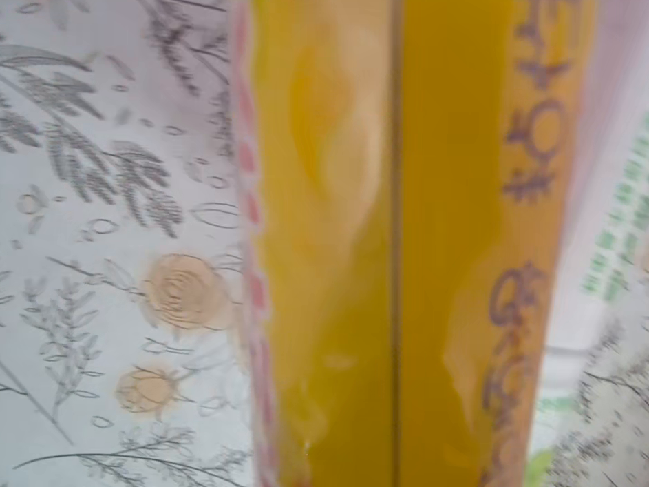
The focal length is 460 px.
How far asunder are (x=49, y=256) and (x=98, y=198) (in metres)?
0.03

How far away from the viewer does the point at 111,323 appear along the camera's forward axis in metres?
0.18

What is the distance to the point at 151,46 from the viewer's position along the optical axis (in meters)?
0.17

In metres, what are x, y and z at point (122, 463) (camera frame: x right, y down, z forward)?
(-0.077, 0.081, 0.193)

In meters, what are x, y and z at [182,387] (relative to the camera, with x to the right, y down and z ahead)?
(-0.053, 0.052, 0.188)

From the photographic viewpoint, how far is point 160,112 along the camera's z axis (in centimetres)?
17.1

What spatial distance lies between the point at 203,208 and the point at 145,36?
0.06 m

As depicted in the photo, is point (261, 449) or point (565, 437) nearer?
point (261, 449)

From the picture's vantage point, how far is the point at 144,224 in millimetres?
177

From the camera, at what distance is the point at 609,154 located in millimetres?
132

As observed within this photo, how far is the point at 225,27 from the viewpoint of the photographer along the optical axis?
0.17 m

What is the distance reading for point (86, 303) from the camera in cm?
18.1

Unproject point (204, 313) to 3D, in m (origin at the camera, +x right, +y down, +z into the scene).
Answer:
(-0.044, 0.025, 0.183)

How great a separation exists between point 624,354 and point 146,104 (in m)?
0.22

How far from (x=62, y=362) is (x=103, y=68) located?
10.0cm

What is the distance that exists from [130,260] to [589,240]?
159 mm

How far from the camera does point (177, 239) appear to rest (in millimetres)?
178

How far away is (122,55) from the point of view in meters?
0.17

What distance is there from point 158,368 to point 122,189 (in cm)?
6.4
